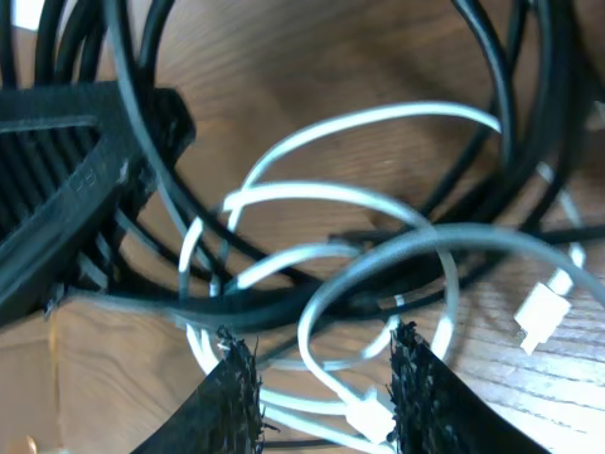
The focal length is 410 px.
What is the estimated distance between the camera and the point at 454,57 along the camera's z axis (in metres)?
0.180

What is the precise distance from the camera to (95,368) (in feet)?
1.999

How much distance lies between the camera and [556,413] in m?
0.152

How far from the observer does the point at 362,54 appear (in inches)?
8.64

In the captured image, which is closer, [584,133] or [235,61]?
[584,133]

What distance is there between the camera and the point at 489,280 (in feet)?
0.560

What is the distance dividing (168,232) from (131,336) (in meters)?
0.170

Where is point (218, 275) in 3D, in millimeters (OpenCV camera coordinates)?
(-24, 14, 118)

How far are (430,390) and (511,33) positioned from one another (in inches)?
6.01

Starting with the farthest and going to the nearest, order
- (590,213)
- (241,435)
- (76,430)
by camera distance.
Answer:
(76,430) → (590,213) → (241,435)

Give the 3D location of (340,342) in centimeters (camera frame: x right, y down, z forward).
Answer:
(2.2, 6.6, 23.5)

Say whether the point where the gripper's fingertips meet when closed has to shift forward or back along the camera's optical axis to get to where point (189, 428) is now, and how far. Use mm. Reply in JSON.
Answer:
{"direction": "back", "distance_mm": 32}

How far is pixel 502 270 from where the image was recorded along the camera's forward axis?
0.166m

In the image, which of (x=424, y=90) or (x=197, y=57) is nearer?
(x=424, y=90)

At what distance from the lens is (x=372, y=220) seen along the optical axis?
21.7cm

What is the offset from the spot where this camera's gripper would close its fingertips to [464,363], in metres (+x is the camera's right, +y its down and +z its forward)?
(0.070, 0.026, 0.084)

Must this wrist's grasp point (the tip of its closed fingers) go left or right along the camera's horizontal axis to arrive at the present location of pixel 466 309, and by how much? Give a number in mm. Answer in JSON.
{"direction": "right", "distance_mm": 70}

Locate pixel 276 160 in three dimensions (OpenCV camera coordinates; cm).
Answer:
(-1.7, -4.5, 27.6)

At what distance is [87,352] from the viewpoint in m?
0.637

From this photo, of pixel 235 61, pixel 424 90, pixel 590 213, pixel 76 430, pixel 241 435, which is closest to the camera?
pixel 241 435

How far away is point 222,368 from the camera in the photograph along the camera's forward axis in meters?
0.083

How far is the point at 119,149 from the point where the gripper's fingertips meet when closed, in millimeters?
69

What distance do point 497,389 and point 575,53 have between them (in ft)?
0.440

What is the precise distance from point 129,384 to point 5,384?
1.374 feet

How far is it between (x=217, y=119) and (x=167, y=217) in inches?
4.87

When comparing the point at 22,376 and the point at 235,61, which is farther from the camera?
the point at 22,376
